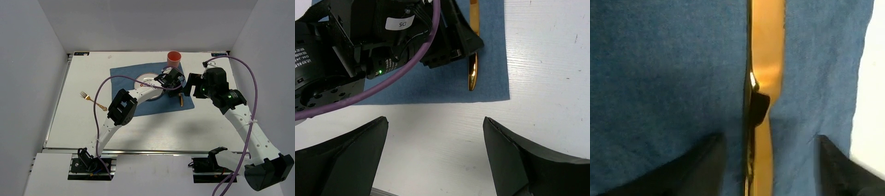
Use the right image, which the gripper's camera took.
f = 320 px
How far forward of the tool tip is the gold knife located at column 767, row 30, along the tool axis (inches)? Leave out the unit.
1.2
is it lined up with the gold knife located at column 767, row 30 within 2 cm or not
nope
